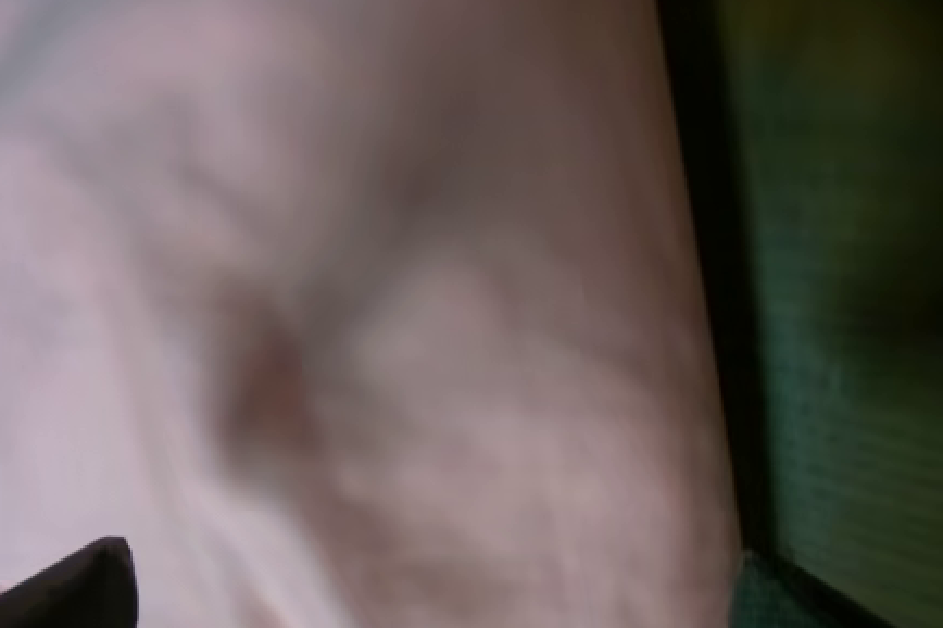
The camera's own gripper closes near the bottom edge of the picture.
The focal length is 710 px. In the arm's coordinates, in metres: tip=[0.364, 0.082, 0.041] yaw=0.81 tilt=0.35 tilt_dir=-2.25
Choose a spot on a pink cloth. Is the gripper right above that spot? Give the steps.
Pink cloth: pixel (357, 346)
Spot straight below the gripper: (509, 445)
Gap right in the picture: about -0.030 m
Gap up in the picture: about 0.014 m
Picture right, in the arm's axes = (cos(yaw), sin(yaw)) = (cos(0.81), sin(0.81)) = (0.689, 0.724)
Picture up, in the arm's axes = (-sin(yaw), cos(yaw)) = (-0.724, 0.689)
Move = gap right * picture right + gap up * picture up = -0.030 * (0.689, 0.724) + 0.014 * (-0.724, 0.689) = (-0.031, -0.012) m
New position = tip + move = (0.364, 0.082) + (-0.031, -0.012) = (0.333, 0.070) m
Length of the move = sqrt((-0.031)^2 + (-0.012)^2) = 0.033 m
Lined up (within 0.02 m)? 0.033 >= 0.02, so no
